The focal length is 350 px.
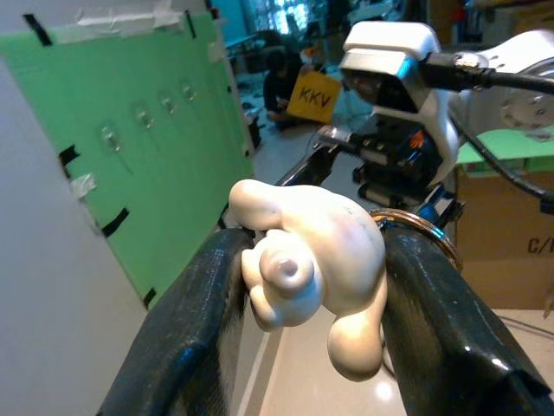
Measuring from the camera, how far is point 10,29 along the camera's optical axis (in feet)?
1.382

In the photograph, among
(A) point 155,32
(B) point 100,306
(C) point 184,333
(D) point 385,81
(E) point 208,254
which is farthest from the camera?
(A) point 155,32

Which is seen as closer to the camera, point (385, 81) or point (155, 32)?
point (385, 81)

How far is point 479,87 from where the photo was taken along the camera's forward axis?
0.512 ft

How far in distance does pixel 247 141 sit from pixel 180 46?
333mm

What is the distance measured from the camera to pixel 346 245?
7.8 cm

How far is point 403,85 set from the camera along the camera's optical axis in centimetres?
16.2

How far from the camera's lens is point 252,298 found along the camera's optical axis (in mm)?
81

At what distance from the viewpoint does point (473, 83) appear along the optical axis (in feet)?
0.503

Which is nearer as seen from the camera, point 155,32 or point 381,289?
point 381,289

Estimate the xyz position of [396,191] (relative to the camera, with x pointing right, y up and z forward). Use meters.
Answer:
(0.073, 0.013, 0.218)

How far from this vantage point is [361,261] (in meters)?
0.078

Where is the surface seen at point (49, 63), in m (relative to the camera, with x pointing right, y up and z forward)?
(-0.306, 0.197, 0.463)

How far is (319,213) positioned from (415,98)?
122 mm

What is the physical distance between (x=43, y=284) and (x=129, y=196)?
18.9 cm

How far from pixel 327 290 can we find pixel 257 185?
32 millimetres

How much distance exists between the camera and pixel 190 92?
794mm

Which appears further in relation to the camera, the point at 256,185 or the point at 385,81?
the point at 385,81

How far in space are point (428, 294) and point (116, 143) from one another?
0.590m

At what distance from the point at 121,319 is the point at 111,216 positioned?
16.5 cm

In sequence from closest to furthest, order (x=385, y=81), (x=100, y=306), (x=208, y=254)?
(x=208, y=254) → (x=385, y=81) → (x=100, y=306)

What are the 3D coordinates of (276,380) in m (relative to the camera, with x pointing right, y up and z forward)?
(-0.010, -0.484, 1.008)

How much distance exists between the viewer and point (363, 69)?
0.166 meters
